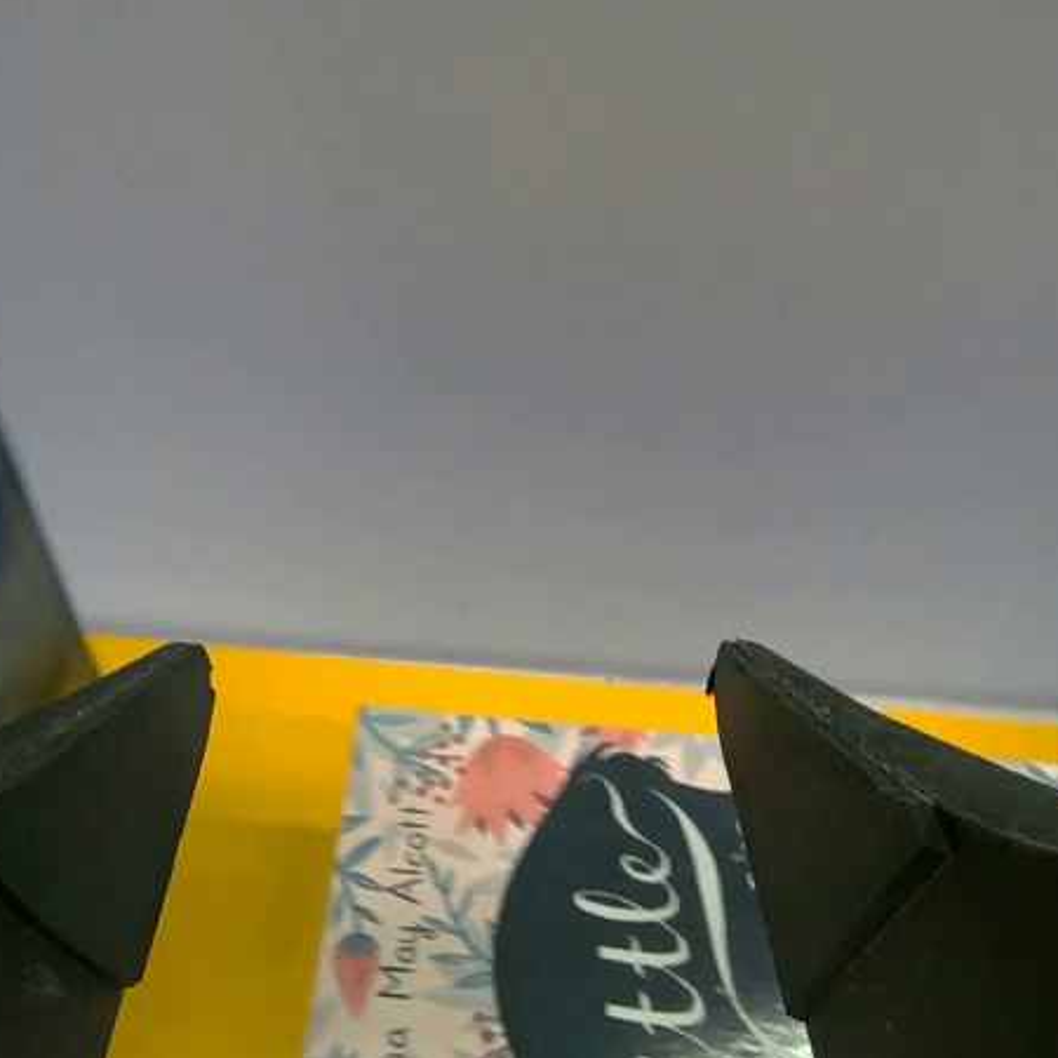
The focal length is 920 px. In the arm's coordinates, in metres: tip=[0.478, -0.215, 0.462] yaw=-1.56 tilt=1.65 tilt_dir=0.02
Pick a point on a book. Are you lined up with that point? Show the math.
Book: at (546, 939)
Where the gripper would land if it went straight down: (417, 902)
Gap right in the image ≈ 0.030 m
Gap up in the image ≈ -0.007 m
Image right, in the arm's axes = (cos(yaw), sin(yaw)) = (cos(-1.56), sin(-1.56)) = (0.011, -1.000)
Image up, in the arm's axes = (-sin(yaw), cos(yaw)) = (1.000, 0.011)
Move = gap right * image right + gap up * image up = 0.030 * (0.011, -1.000) + (-0.007) * (1.000, 0.011) = (-0.007, -0.030) m
Target = tip + move = (0.478, -0.215) + (-0.007, -0.030) = (0.471, -0.245) m
Length of the move = sqrt((-0.007)^2 + (-0.030)^2) = 0.031 m
Lined up (within 0.02 m)? 0.031 >= 0.02, so no
